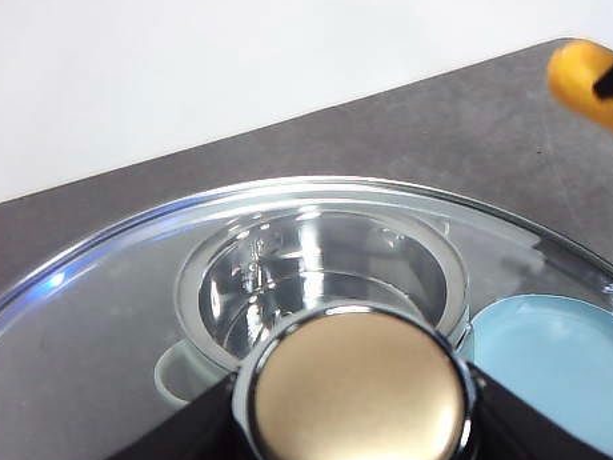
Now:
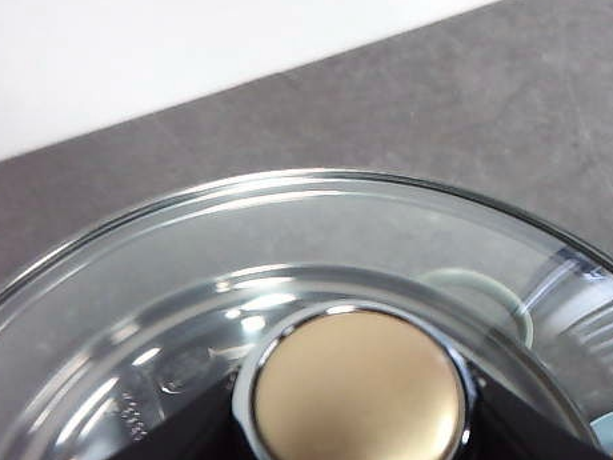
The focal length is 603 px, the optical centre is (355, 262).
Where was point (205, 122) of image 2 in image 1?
[282, 137]
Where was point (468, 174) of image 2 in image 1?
[458, 169]
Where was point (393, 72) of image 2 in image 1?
[415, 105]
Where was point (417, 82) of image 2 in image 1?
[431, 111]
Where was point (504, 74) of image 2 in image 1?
[496, 106]
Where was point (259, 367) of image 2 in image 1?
moved
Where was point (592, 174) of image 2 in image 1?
[547, 170]
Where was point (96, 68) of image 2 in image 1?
[214, 101]
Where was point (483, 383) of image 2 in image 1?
on the gripper
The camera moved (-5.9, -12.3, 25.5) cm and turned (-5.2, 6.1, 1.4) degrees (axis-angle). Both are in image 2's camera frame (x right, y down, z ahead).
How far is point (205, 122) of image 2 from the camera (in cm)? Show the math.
Match in image 1: (282, 137)
Lens distortion: small
Without the rotation = (282, 137) rotated by (5.2, -6.1, -1.4) degrees = (209, 78)
Shift in y = 78 - 122 = -44 px
Pixels from centre = 78 - 262 = -184 px
Depth = (focal length * move down - pixels from centre * move ahead) / shift = (603 * (-12.3) - (-184) * 25.5) / (-44) = (-7416.9 - (-4692)) / (-44) = -2724.9 / (-44) = 61.9 cm
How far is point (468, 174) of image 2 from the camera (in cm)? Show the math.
Match in image 1: (458, 169)
Lens distortion: small
Without the rotation = (458, 169) rotated by (5.2, -6.1, -1.4) degrees = (391, 112)
Shift in x = 391 - 468 = -77 px
Pixels from centre = 391 - 355 = 36 px
Depth = (focal length * move right - pixels from centre * move ahead) / shift = (603 * (-5.9) - 36 * 25.5) / (-77) = (-3557.7 - 918) / (-77) = -4475.7 / (-77) = 58.1 cm
